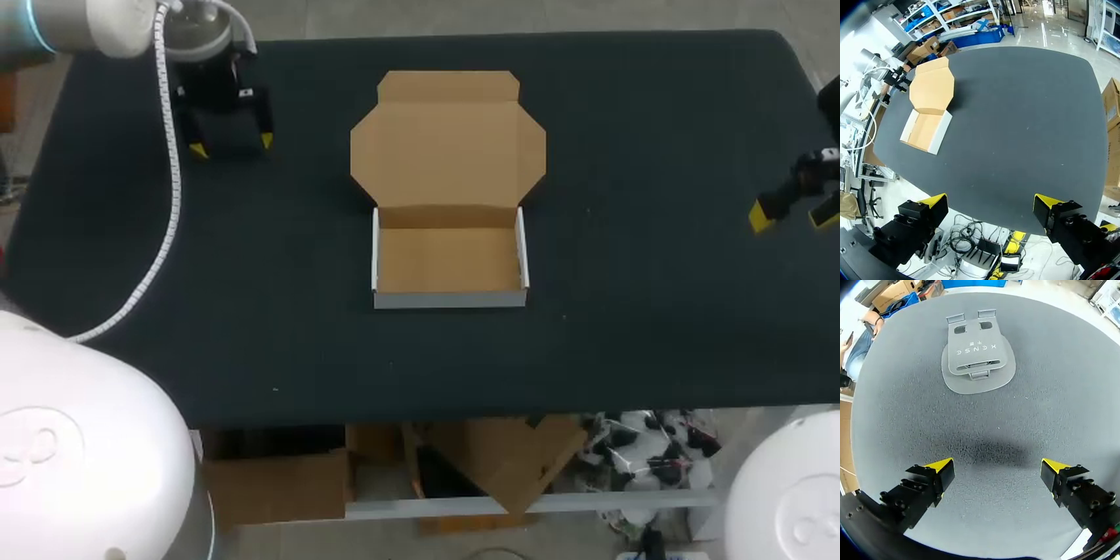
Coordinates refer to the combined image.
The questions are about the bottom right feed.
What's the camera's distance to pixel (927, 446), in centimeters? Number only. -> 12.8
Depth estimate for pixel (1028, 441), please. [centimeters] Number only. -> 12.0
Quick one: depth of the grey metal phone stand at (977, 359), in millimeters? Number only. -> 109
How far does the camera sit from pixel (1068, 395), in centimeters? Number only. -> 11.7
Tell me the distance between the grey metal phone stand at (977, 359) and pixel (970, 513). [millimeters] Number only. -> 175
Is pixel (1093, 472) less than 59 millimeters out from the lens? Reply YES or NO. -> NO.
